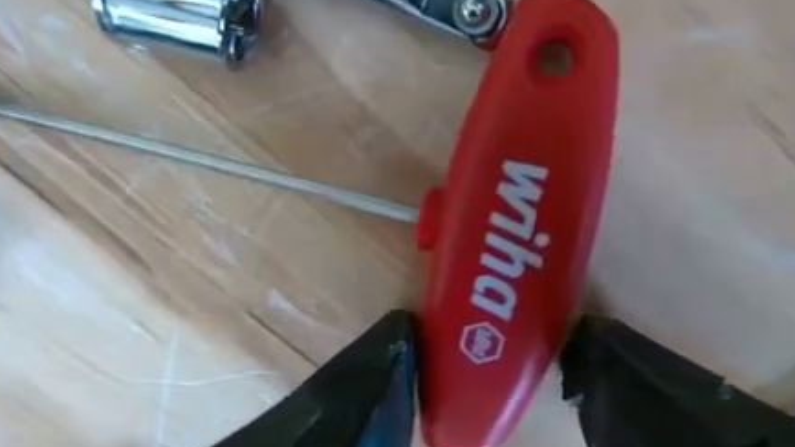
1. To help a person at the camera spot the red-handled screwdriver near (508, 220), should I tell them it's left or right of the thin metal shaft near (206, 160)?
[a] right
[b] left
a
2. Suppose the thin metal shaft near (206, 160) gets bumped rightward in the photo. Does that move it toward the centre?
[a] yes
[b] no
a
